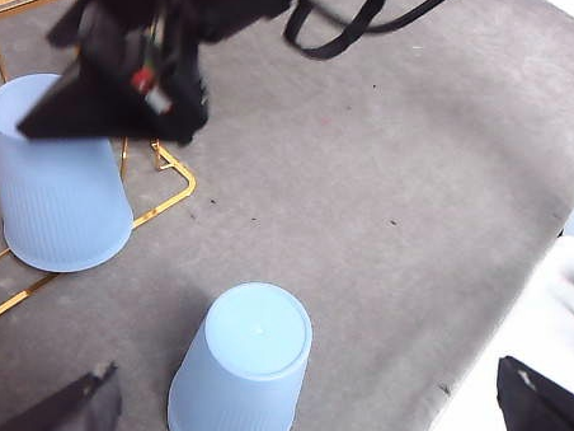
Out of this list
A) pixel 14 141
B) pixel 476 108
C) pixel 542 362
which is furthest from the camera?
pixel 476 108

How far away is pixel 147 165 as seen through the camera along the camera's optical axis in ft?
1.686

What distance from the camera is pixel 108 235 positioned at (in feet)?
1.282

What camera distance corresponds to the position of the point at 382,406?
42.0cm

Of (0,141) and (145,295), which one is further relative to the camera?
(145,295)

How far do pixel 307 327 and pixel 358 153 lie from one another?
311 millimetres

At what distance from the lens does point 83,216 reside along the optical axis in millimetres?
364

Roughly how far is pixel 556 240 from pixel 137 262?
15.61 inches

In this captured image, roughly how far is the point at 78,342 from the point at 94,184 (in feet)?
0.400

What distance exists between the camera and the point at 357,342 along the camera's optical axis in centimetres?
44.9

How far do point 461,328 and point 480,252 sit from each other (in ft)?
0.291

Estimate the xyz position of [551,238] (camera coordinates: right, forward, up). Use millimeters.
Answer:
(261, 561, -23)

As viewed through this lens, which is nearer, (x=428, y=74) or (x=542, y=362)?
(x=542, y=362)

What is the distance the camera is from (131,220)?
419 millimetres

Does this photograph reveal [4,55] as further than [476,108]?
No

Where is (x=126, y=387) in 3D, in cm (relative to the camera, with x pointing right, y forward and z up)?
(-10.9, 39.4, -11.7)

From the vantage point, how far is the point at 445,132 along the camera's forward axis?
62.2 centimetres

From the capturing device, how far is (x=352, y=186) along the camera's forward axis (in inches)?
21.59

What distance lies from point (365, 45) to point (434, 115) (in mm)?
124

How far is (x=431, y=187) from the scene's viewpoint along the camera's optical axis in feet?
1.866

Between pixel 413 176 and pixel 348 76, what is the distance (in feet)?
0.481

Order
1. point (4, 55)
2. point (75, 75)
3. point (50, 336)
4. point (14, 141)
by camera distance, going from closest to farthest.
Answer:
point (75, 75)
point (14, 141)
point (50, 336)
point (4, 55)

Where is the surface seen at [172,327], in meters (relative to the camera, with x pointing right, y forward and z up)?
(-0.085, 0.427, -0.083)
